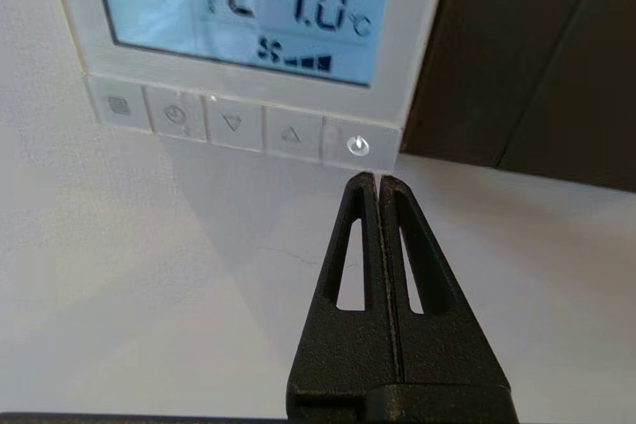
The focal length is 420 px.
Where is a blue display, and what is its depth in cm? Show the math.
Position in the image: (278, 16)
Edge pixels: (111, 24), (382, 24)
Size in pixels = 382 − 111 = 271 px
Actual size ≈ 6.4 cm
Distance = focal length × actual size ÷ size in pixels = 420 × 6.4 ÷ 271 = 9.9 cm
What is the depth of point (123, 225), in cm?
16.9
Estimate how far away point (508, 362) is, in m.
0.209
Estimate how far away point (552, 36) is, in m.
0.093
